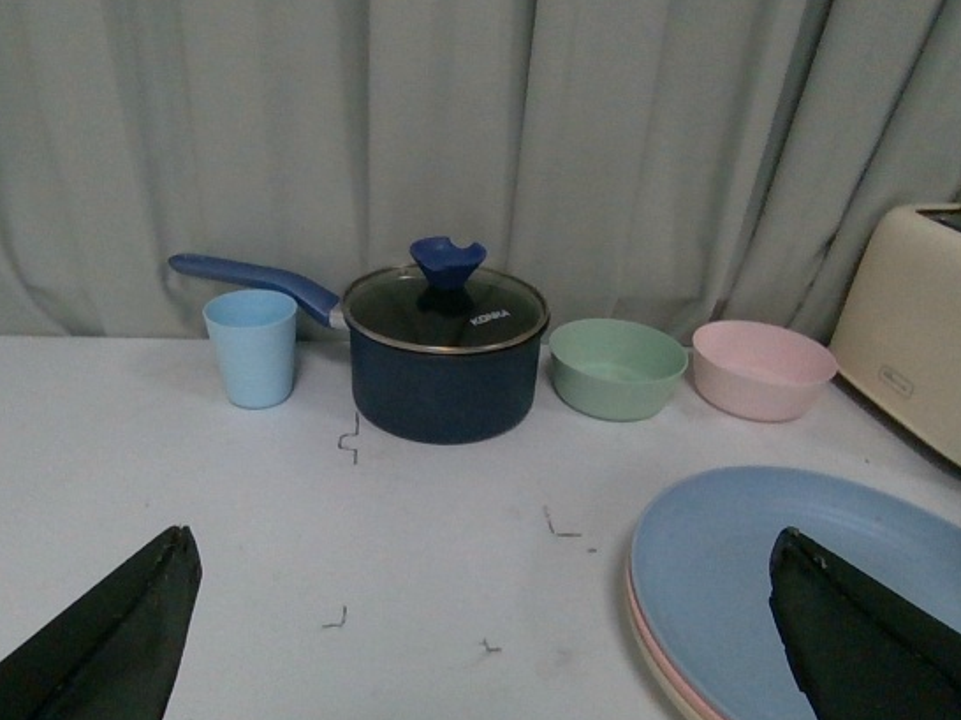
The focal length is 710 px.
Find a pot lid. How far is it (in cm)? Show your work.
Location: (393, 305)
Edges: (343, 307), (547, 313)
Span in pixels = sqrt((547 - 343)**2 + (313 - 307)**2) = 204 px
Actual span ~ 16.4 cm
Distance = focal length * actual span / span in pixels = 710 * 16.4 / 204 = 57.1 cm
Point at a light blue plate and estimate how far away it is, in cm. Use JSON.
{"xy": [706, 537], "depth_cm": 45.5}
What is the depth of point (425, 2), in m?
0.514
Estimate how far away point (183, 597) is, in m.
0.095
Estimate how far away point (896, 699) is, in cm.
7.7
